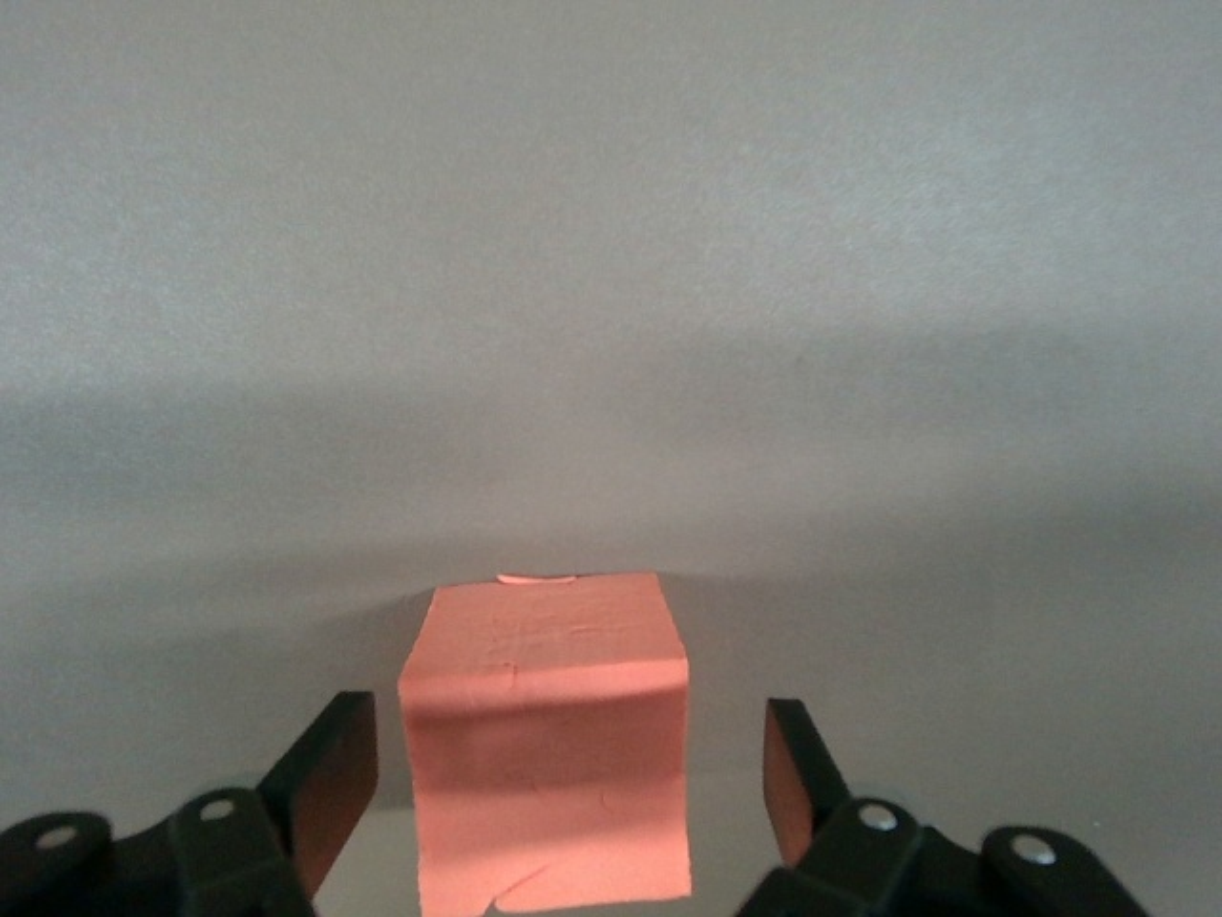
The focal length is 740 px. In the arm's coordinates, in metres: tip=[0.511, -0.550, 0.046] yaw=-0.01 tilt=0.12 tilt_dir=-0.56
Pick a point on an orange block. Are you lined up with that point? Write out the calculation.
Orange block: pixel (548, 734)
Going straight down, the gripper lands at: (570, 746)
Gap right in the picture ≈ -0.005 m
Gap up in the picture ≈ 0.008 m
Picture right, in the arm's axes = (cos(yaw), sin(yaw)) = (cos(-0.01), sin(-0.01)) = (1.000, -0.010)
Picture up, in the arm's axes = (-sin(yaw), cos(yaw)) = (0.010, 1.000)
Move = gap right × picture right + gap up × picture up = -0.005 × (1.000, -0.010) + 0.008 × (0.010, 1.000) = (-0.005, 0.008) m
Goal = tip + move = (0.511, -0.550) + (-0.005, 0.008) = (0.506, -0.542) m
Length of the move = √((-0.005)² + 0.008²) = 0.009 m
Lined up (within 0.02 m)? 0.009 < 0.02, so yes
